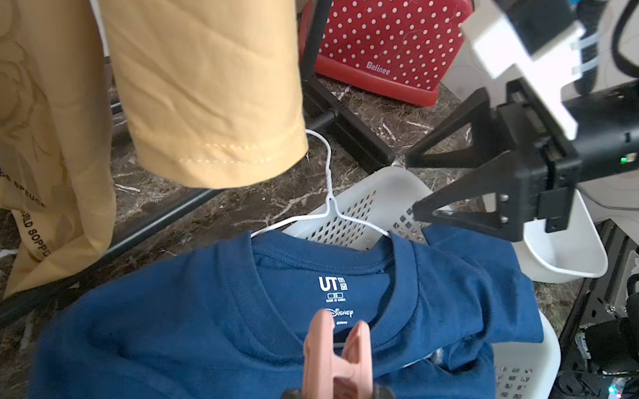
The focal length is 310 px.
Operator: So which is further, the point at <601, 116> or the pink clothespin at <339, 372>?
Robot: the point at <601, 116>
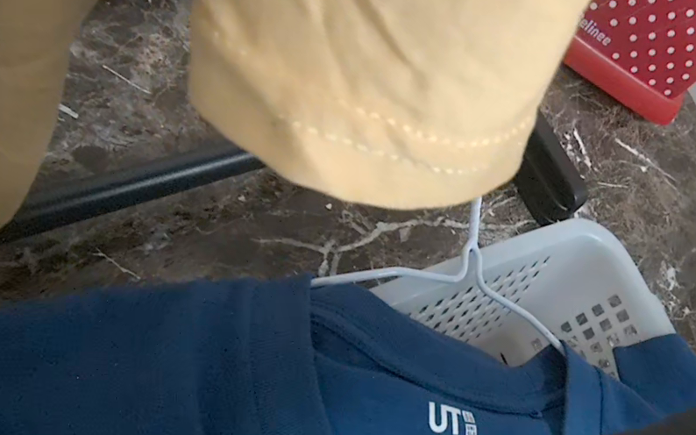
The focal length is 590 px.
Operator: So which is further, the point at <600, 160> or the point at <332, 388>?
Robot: the point at <600, 160>
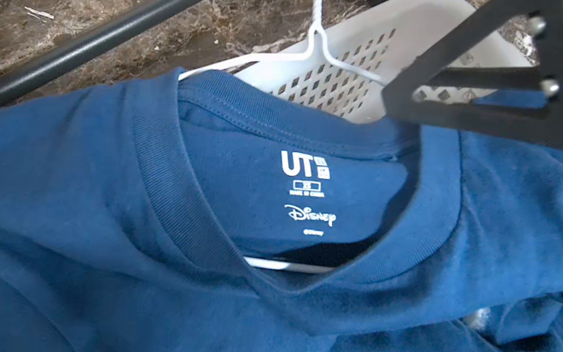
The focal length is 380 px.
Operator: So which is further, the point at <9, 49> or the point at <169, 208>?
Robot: the point at <9, 49>
